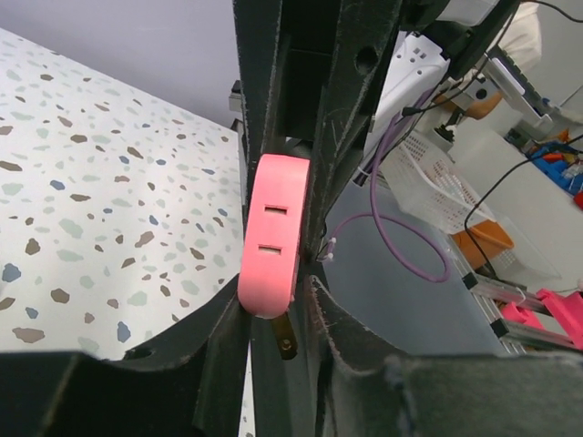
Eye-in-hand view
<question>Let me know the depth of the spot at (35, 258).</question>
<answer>Around 312 millimeters.</answer>
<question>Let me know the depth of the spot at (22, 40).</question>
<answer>Around 531 millimeters.</answer>
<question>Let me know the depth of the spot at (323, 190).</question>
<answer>Around 137 millimeters.</answer>
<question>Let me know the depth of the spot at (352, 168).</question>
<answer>Around 184 millimeters.</answer>
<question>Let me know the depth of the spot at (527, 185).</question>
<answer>Around 2305 millimeters.</answer>
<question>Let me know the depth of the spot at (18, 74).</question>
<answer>Around 472 millimeters.</answer>
